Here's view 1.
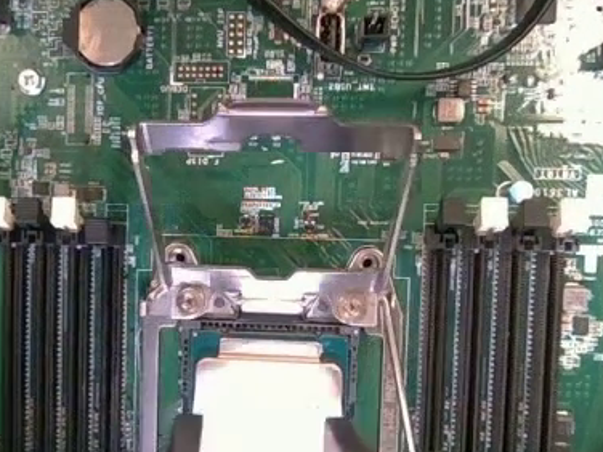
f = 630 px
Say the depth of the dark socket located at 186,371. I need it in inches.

7.2 inches

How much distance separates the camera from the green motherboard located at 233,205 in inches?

7.4 inches

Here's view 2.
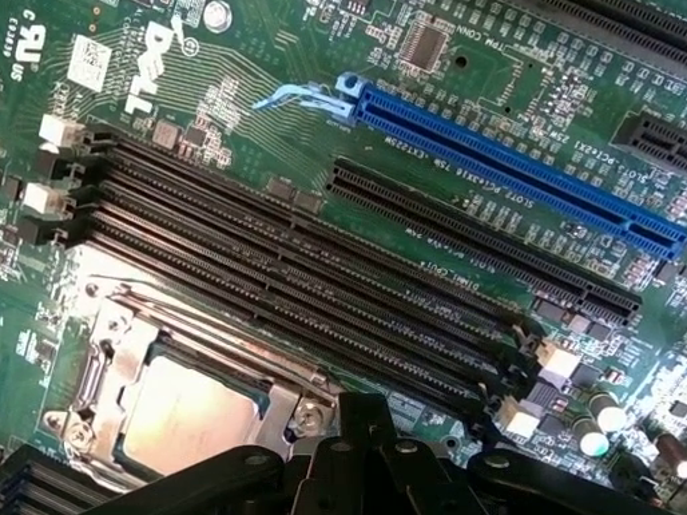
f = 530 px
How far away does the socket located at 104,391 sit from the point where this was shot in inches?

6.8 inches

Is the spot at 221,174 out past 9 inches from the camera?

nope

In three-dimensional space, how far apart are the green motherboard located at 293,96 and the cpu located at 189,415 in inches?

4.1 inches

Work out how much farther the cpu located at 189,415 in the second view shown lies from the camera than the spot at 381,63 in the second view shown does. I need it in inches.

1.0 inches

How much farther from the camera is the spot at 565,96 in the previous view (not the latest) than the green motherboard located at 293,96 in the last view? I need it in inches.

1.8 inches

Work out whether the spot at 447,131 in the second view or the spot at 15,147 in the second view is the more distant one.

the spot at 15,147 in the second view

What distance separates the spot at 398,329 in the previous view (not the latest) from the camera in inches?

7.3 inches

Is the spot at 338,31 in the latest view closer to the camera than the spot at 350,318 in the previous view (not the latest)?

yep

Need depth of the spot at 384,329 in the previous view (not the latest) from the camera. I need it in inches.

7.3 inches

